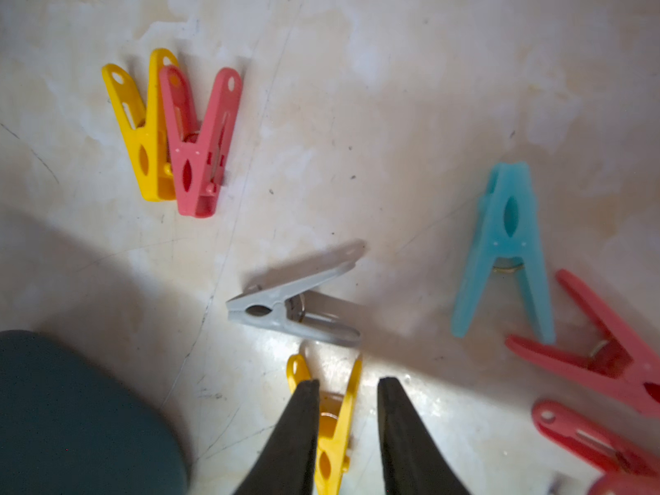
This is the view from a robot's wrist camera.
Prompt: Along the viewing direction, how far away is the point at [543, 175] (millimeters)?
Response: 88

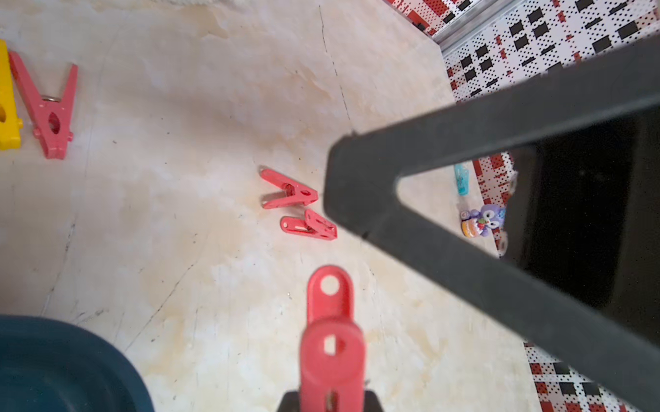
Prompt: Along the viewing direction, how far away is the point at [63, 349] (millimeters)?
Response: 117

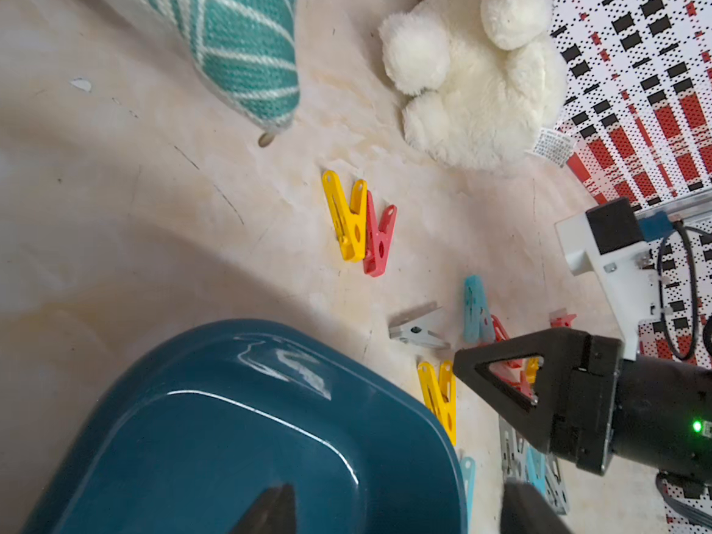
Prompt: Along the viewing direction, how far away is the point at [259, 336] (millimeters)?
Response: 143

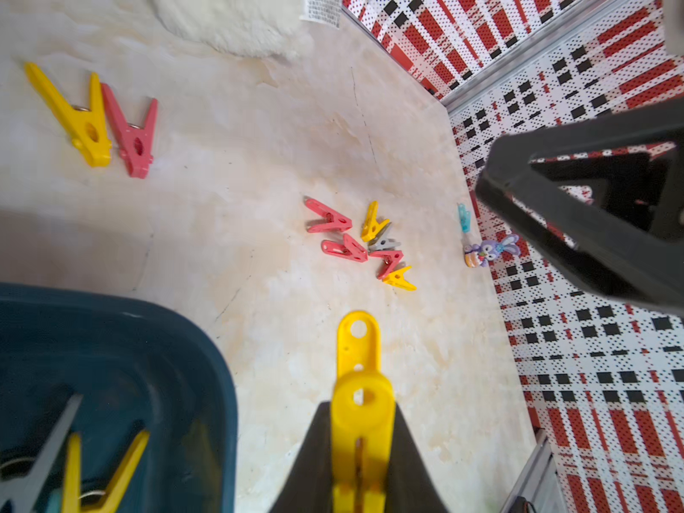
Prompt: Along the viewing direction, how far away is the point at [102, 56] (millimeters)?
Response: 193

